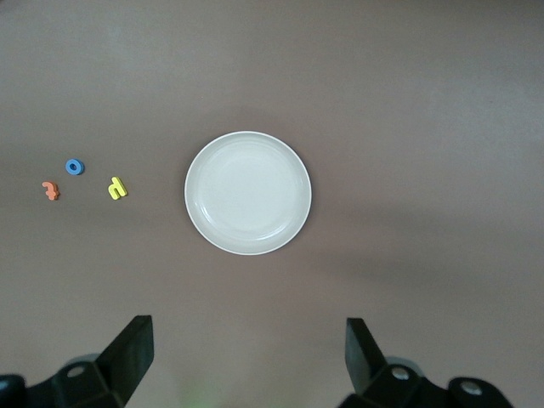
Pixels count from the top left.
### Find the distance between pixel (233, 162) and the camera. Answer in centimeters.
52.3 cm

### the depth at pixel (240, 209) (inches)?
21.4 in

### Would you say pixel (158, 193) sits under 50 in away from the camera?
yes

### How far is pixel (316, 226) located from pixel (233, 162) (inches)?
6.8 in

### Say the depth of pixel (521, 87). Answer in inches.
19.3 in

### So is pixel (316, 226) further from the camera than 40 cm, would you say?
yes

